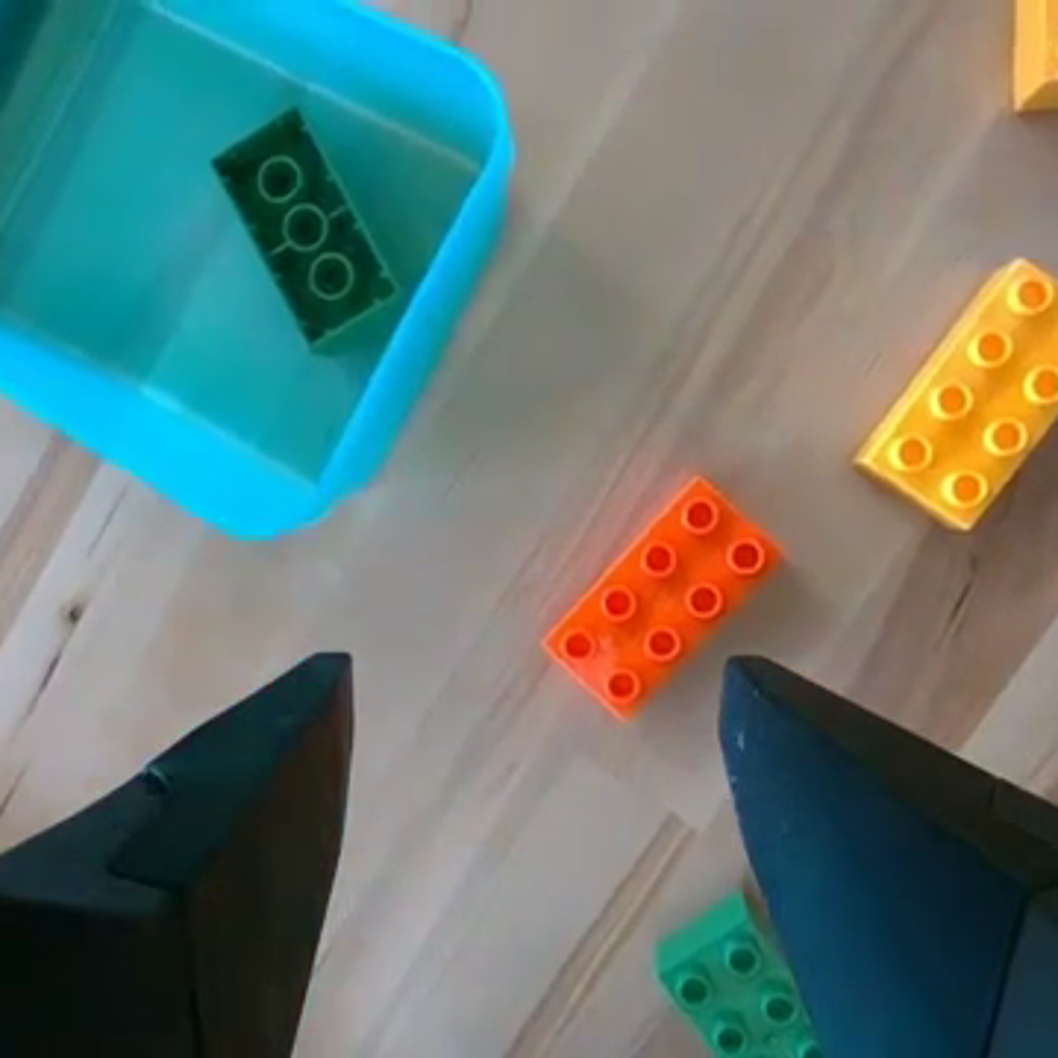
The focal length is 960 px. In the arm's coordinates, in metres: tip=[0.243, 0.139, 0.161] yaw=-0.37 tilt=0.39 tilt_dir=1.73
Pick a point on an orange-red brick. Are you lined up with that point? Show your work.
Orange-red brick: pixel (662, 598)
Spot straight below the gripper: (623, 600)
Error right in the image ≈ 0.010 m
Error up in the image ≈ 0.001 m
Image right, in the arm's axes = (cos(yaw), sin(yaw)) = (cos(-0.37), sin(-0.37)) = (0.932, -0.362)
Image up, in the arm's axes = (-sin(yaw), cos(yaw)) = (0.362, 0.932)
Move = error right × image right + error up × image up = 0.010 × (0.932, -0.362) + 0.001 × (0.362, 0.932) = (0.010, -0.003) m
Target = tip + move = (0.243, 0.139) + (0.010, -0.003) = (0.253, 0.136) m
Length of the move = √(0.010² + (-0.003)²) = 0.010 m
Lined up (within 0.02 m)? 0.010 < 0.02, so yes
